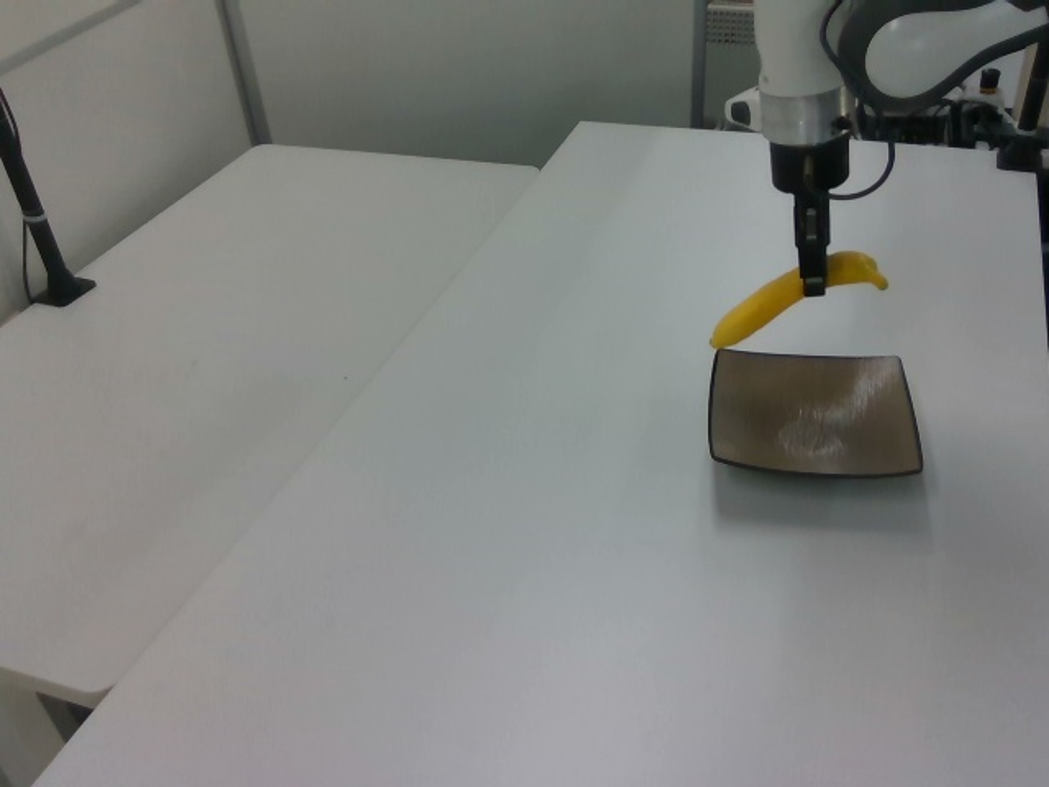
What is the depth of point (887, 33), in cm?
79.1
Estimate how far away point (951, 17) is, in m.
0.78
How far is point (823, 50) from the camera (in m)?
0.90
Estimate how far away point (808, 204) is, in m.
0.99
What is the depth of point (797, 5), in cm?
87.5
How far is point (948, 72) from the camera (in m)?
0.80
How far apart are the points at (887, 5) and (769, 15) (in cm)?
12.6
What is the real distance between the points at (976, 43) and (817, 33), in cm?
14.6
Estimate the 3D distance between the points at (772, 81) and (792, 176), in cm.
9.7
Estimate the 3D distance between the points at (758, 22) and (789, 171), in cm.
14.6
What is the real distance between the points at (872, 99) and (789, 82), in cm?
10.7
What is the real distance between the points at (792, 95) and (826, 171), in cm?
8.5
